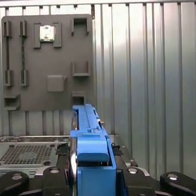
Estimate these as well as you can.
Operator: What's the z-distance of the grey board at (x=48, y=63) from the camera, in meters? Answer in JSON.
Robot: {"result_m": 0.506}
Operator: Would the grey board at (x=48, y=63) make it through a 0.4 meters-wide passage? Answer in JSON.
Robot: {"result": true}
